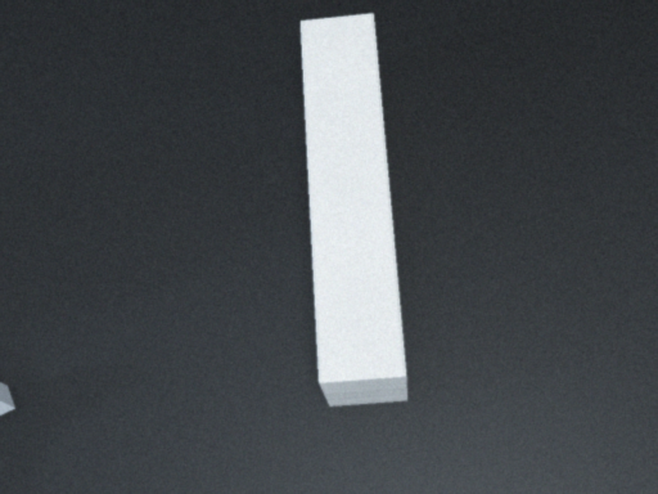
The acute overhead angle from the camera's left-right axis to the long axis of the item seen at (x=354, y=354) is 87°.
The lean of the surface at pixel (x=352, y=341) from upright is 90°.
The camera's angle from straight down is 23°.
